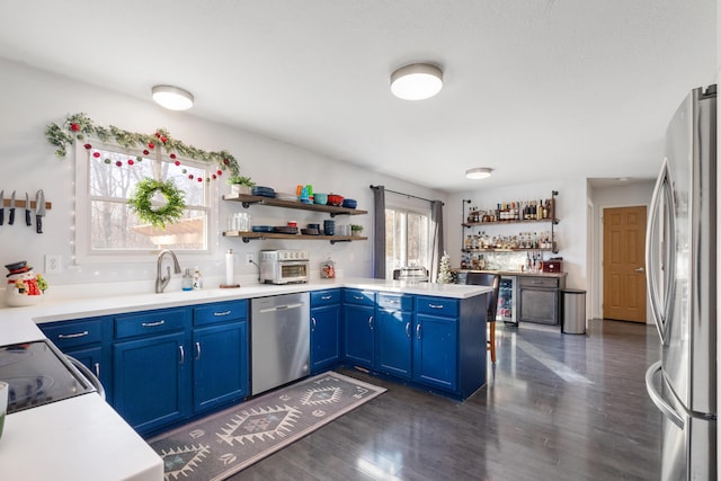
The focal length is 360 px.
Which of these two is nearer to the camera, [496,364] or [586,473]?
[586,473]

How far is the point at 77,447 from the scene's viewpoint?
68 cm

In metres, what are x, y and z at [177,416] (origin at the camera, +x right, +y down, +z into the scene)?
(-1.28, 1.23, 2.49)

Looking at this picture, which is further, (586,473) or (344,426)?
(344,426)

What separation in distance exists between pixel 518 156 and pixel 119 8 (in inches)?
168

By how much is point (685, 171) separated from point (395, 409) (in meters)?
2.38

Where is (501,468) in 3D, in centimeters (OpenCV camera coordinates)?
(83, 133, 209)

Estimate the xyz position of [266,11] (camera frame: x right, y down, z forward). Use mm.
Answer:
(-497, -1208, 1885)

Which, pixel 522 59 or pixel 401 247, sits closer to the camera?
pixel 522 59

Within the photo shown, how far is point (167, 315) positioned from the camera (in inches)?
96.6

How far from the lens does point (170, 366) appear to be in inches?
97.1

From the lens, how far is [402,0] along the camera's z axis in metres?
1.80

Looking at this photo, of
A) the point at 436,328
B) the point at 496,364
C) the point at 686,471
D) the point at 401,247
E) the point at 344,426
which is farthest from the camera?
the point at 401,247

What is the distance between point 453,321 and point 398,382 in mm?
880

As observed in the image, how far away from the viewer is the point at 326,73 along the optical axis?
2.53m

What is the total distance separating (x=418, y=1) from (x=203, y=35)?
1.24m

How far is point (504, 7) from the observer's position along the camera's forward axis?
1827 mm

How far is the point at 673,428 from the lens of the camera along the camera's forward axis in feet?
4.90

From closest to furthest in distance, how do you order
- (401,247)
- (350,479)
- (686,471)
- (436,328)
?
(686,471), (350,479), (436,328), (401,247)

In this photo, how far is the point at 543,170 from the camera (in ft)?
17.5

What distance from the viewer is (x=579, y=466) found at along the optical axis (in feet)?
6.92

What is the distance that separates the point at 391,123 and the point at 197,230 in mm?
2112

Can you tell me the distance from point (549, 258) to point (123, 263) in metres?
6.14
